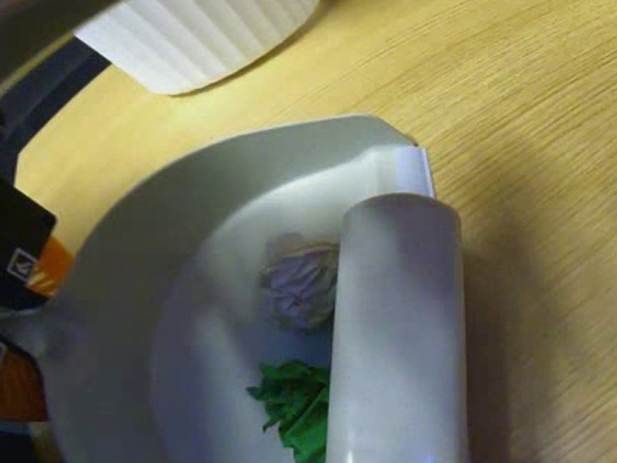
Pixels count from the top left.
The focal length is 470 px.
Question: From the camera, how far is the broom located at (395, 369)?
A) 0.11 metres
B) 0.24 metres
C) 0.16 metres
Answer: A

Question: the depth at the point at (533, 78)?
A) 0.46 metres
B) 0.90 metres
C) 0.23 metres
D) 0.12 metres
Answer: C

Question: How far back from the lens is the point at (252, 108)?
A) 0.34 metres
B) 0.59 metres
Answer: A

